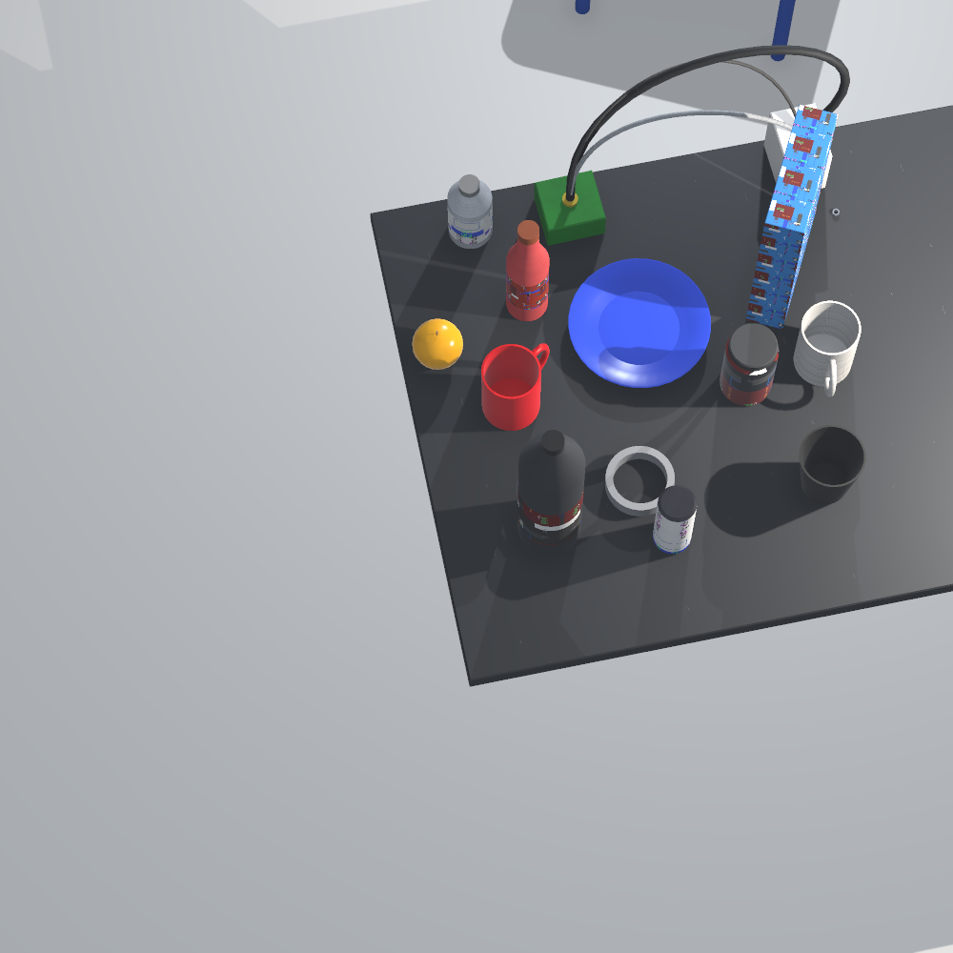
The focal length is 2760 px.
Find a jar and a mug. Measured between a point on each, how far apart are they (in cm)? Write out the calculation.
Jar: at (749, 364), depth: about 378.0 cm
Mug: at (826, 344), depth: about 393.2 cm
Difference in the image plane: about 13.0 cm
Depth difference = 393.2 - 378.0 = 15.2 cm
Straight-line distance = sqrt(difference in the image plane^2 + depth difference^2) = sqrt(13.0^2 + 15.2^2) = 20.0 cm
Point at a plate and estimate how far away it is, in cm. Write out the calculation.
Location: (639, 323)
Edges: (569, 323), (710, 323)
Size in pixels = 710 - 569 = 141 px
Real size: about 20.1 cm
Depth = focal length * real size / size in pixels = 2760 * 20.1 / 141 = 393.4 cm
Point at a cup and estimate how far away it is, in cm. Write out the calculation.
Location: (830, 462)
Edges: (832, 425), (832, 502)
Size in pixels = 502 - 425 = 77 px
Real size: about 10.7 cm
Depth = focal length * real size / size in pixels = 2760 * 10.7 / 77 = 383.5 cm
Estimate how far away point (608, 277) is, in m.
3.96
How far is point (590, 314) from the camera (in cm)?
394.7
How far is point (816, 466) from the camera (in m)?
3.86
